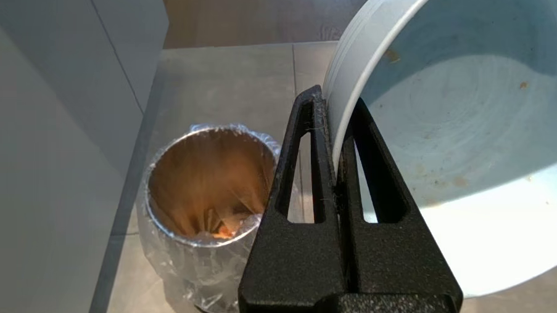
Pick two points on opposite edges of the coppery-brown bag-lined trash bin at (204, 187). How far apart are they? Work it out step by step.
Actual size ≈ 24.4 cm
Edges: (181, 287), (220, 125)
Size in pixels = √((220 − 181)² + (287 − 125)²) = 167 px
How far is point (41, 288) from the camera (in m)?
0.514
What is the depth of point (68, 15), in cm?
60.3
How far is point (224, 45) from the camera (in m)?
1.211
